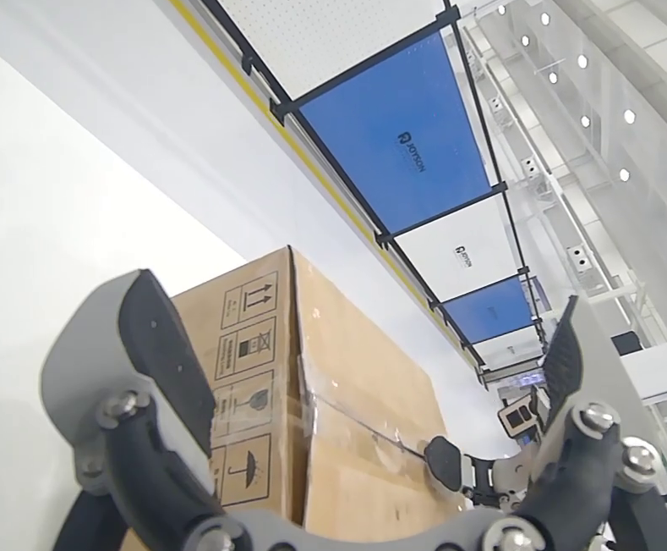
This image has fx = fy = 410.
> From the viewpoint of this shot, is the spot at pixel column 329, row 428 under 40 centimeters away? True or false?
True.
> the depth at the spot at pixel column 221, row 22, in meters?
The camera is 2.075 meters from the spot at pixel column 221, row 22.
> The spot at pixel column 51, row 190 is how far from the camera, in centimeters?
Somewhere near 33.3 centimeters.
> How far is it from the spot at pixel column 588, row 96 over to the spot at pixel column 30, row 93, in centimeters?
It's about 1000.6 centimeters.
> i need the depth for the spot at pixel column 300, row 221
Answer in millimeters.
Depth: 2316 millimeters.
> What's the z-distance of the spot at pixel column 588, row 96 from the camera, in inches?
309.9 inches.
